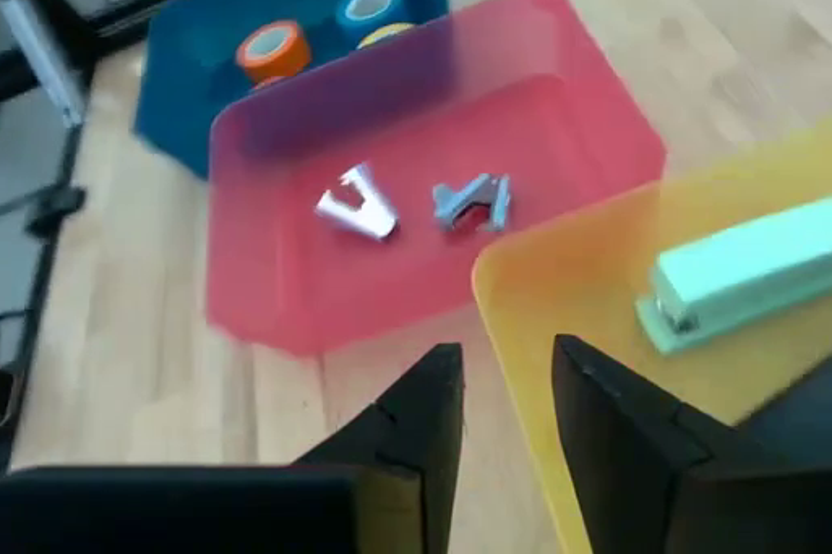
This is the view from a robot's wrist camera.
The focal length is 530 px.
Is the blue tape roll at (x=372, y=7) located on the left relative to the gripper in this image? Yes
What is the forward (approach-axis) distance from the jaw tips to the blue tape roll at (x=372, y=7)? 42.2 centimetres
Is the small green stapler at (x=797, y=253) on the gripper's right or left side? Right
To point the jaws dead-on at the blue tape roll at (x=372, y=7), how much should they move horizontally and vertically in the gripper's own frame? 8.6 centimetres to the left; 11.1 centimetres up
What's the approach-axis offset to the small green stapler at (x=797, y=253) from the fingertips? 12.4 centimetres
